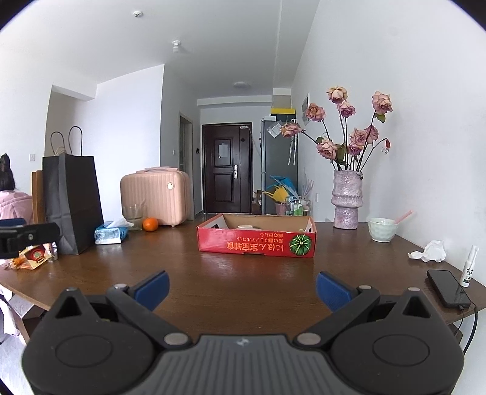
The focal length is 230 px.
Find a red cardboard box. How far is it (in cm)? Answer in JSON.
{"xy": [279, 236], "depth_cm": 57.9}
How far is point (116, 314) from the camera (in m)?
0.073
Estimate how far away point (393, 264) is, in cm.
49.0
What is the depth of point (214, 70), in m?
3.138
